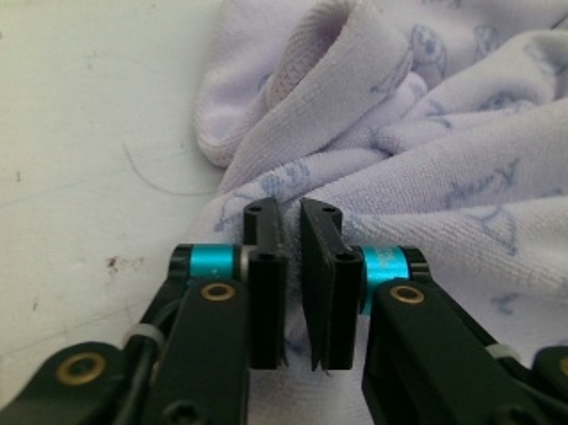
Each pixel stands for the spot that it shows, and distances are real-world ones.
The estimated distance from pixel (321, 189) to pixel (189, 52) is 12.6 centimeters.
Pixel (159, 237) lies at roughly 13.6 centimeters from the camera.
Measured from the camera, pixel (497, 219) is 10.6 centimeters away.
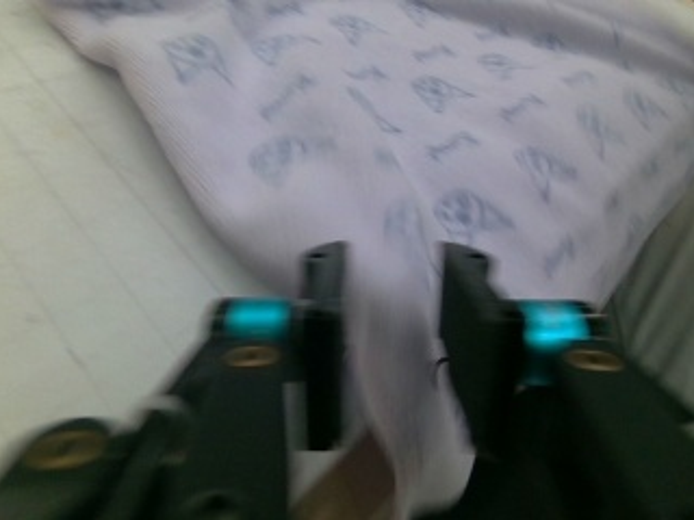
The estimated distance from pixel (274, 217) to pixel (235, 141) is 4.2 centimeters.
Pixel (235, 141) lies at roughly 15.7 centimeters from the camera.
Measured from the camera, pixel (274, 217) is 13.1 centimeters away.
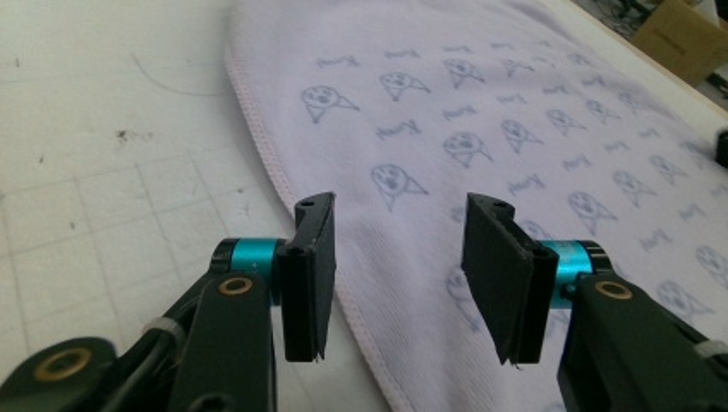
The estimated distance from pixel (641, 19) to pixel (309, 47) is 378.7 centimeters.
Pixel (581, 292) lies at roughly 6.8 centimeters from the camera.
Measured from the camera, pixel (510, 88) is 26.3 centimeters away.
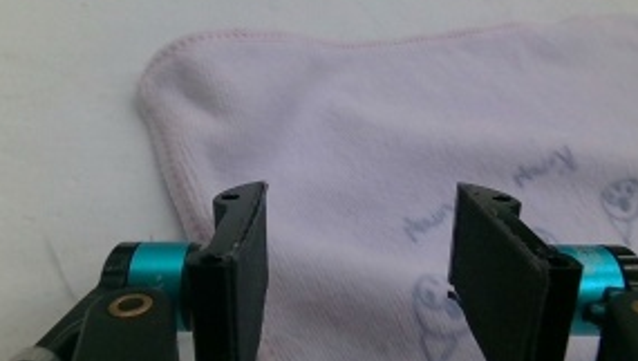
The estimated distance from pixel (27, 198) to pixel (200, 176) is 4.4 centimeters.
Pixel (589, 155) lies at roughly 20.3 centimeters from the camera.
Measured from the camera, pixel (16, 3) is 15.7 centimeters away.
